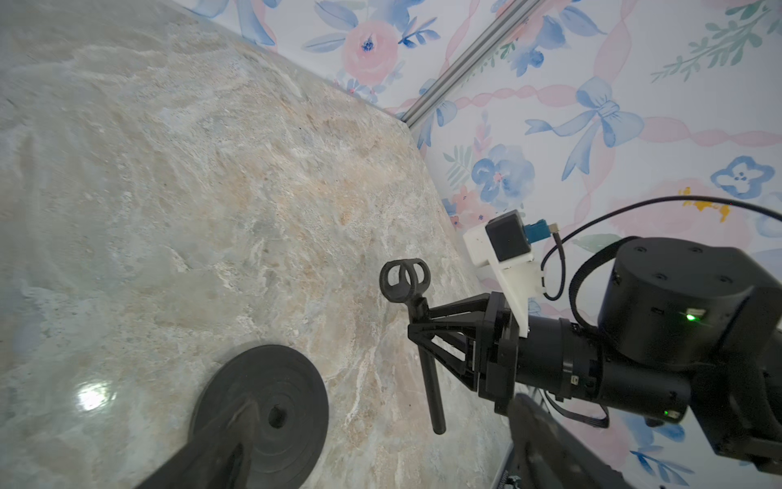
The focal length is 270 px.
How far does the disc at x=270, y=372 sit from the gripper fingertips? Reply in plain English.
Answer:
Around 17.5 cm to the disc.
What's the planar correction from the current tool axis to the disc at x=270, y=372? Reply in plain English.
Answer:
It's 9.8 cm to the left and 10.4 cm down.
